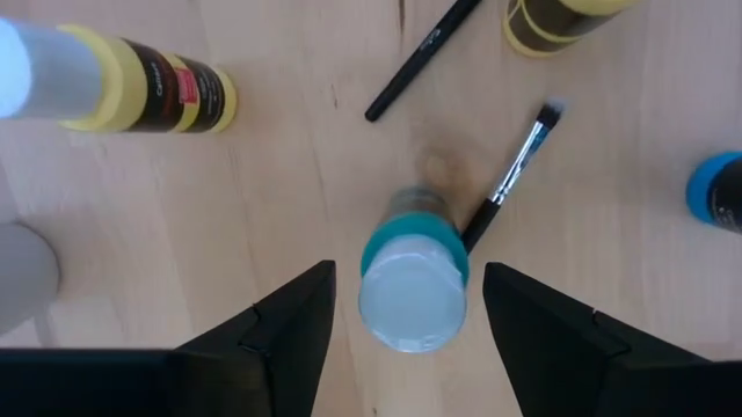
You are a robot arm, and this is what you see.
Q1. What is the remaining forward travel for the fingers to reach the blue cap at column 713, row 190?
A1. 52 millimetres.

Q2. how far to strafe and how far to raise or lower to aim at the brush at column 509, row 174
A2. Right 53 millimetres, up 12 millimetres.

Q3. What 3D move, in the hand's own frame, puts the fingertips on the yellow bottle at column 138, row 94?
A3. Left 90 millimetres, up 50 millimetres, forward 34 millimetres.

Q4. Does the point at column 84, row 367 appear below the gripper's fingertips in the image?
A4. Yes.

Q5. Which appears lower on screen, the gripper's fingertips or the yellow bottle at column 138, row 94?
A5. The gripper's fingertips.

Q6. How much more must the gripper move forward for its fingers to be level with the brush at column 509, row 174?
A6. 75 millimetres.

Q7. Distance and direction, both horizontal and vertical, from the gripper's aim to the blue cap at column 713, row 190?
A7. Right 131 millimetres, up 11 millimetres.

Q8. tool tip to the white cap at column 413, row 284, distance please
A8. 19 millimetres.

